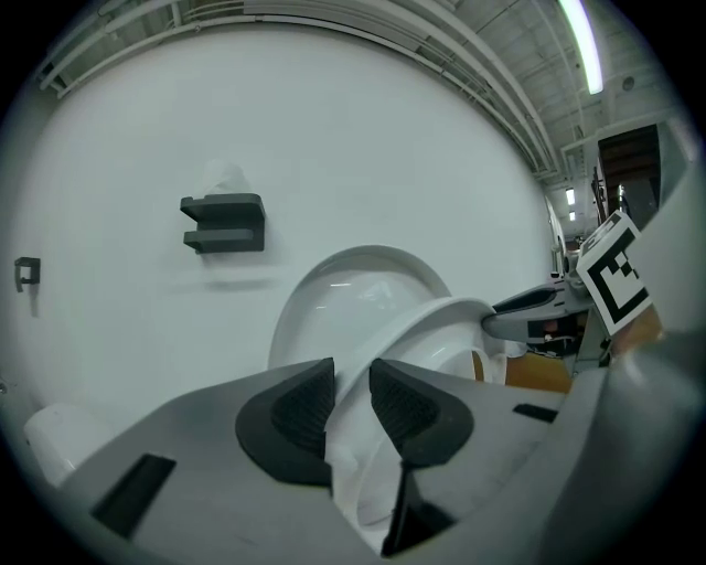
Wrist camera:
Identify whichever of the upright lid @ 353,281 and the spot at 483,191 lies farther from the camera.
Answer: The spot at 483,191
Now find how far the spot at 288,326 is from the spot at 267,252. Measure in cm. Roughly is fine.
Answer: 25 centimetres
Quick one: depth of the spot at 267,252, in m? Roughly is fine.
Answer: 0.36 metres
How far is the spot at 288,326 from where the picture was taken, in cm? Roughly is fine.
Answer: 19 centimetres
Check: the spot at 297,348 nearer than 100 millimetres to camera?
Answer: No
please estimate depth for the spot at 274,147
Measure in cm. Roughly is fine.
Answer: 36 centimetres
